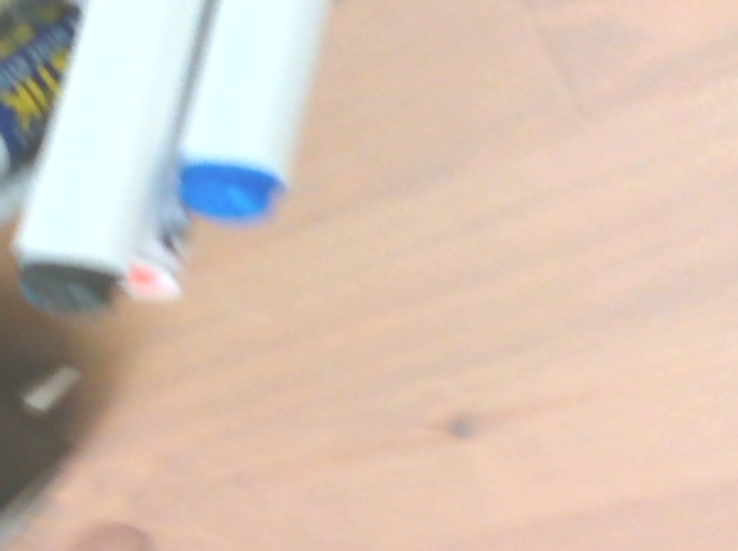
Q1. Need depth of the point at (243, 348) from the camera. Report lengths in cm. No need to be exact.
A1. ~34 cm

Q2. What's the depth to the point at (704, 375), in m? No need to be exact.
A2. ~0.31 m

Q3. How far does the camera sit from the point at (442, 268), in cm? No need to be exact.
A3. ~31 cm

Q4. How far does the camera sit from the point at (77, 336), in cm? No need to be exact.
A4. ~35 cm

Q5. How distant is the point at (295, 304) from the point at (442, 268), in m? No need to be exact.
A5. ~0.04 m

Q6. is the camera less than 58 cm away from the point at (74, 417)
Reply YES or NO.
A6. YES

